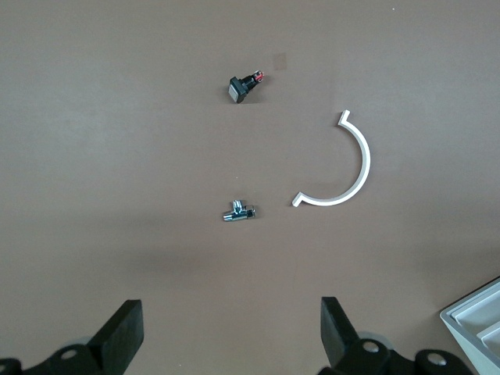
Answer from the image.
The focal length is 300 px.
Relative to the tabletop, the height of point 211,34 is 0.0 cm.
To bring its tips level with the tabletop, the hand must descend 41.1 cm.
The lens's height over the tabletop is 56.6 cm.
